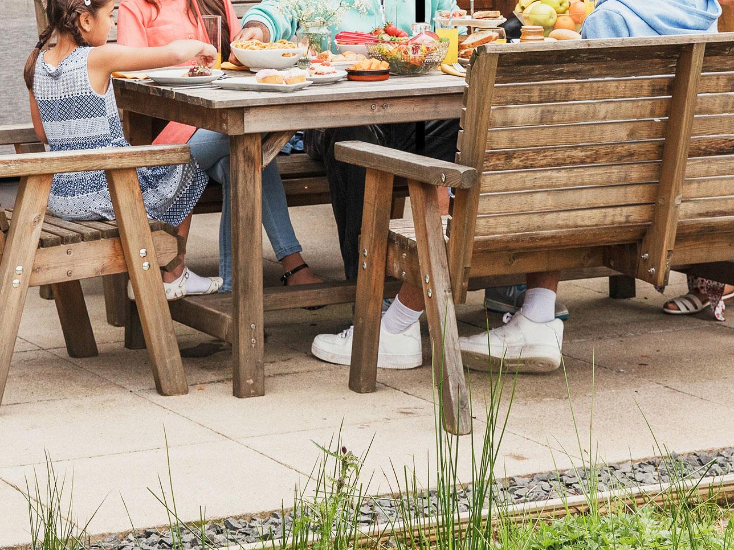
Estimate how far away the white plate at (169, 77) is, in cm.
761.4
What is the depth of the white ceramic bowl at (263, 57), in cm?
761.8
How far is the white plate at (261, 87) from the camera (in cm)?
732.0
